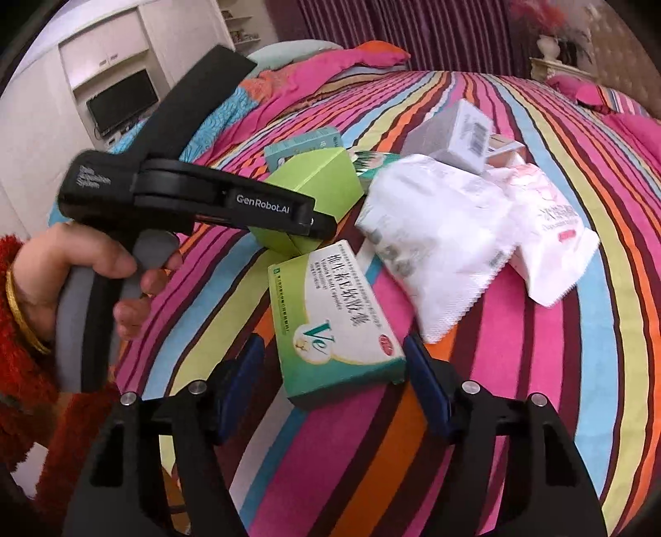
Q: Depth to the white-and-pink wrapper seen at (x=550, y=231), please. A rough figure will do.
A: 0.10 m.
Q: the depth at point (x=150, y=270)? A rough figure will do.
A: 0.11 m.
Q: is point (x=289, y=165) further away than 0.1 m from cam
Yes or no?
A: Yes.
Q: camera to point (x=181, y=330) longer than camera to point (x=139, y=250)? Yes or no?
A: Yes.
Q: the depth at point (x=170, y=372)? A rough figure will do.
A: 0.15 m.
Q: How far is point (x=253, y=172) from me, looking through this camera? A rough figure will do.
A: 0.35 m.
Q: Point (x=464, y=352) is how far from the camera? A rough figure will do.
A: 0.11 m.
